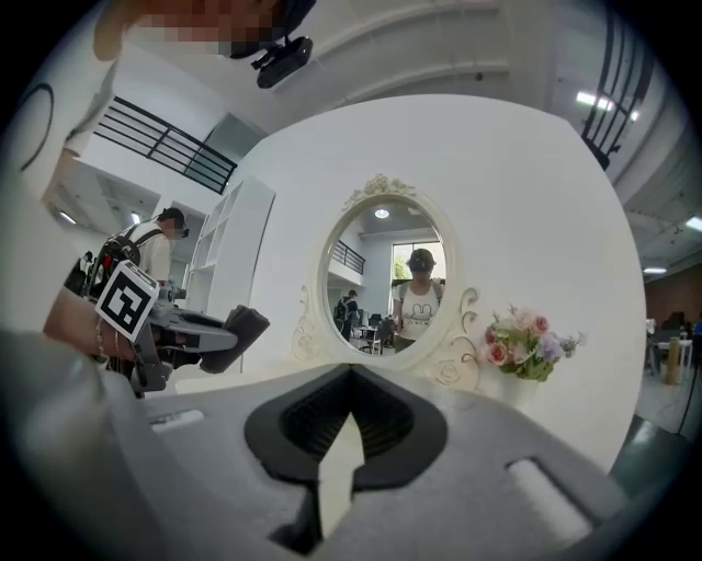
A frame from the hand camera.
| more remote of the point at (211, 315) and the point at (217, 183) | the point at (217, 183) |
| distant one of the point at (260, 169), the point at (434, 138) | the point at (260, 169) |
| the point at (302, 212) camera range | 87.5 centimeters |
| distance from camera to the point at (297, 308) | 70.6 centimeters |
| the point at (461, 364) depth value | 36.2 centimeters |
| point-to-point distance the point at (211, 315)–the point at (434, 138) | 145.0 centimeters |
